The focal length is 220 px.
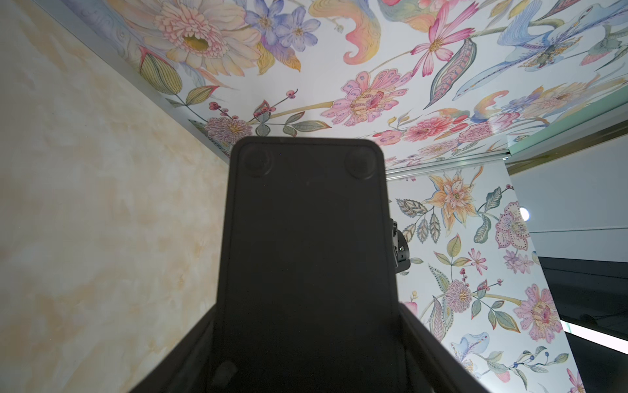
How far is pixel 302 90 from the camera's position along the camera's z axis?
336mm

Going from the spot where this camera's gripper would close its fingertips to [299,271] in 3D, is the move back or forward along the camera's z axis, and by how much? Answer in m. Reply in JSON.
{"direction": "back", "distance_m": 0.018}

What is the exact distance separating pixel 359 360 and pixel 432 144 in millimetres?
725

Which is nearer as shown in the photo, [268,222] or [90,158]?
[268,222]

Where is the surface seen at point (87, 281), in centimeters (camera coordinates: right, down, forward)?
(-15.0, 5.7, 14.7)

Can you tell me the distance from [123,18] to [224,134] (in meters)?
0.224

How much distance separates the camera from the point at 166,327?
212 millimetres

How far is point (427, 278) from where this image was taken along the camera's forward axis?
803 mm

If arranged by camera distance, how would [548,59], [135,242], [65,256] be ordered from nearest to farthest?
[65,256] → [135,242] → [548,59]

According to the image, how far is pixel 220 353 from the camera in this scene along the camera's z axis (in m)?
0.073

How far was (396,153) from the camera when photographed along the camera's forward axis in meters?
0.691

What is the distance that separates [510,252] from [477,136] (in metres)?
0.447

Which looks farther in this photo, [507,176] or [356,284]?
[507,176]

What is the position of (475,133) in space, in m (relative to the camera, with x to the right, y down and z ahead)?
(0.487, -0.160, 0.652)

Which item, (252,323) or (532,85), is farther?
(532,85)

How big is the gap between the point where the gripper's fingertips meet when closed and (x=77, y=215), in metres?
0.169

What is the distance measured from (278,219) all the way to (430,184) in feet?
3.047

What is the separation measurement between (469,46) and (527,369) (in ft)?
3.256

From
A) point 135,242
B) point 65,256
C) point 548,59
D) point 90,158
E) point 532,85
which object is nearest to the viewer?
point 65,256

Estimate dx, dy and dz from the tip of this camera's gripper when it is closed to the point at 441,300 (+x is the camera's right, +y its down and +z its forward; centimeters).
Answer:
(46.4, 31.4, 69.0)

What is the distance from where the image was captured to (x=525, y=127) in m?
0.669

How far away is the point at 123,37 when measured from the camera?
213 mm

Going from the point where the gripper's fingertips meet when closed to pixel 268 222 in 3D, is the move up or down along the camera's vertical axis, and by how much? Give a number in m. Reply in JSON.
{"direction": "up", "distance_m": 0.040}

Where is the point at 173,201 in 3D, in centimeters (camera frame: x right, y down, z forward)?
(-15.8, 1.0, 25.2)

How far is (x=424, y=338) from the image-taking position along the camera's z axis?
7.2 centimetres

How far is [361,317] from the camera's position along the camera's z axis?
76 millimetres

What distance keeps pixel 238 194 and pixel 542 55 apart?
532 mm
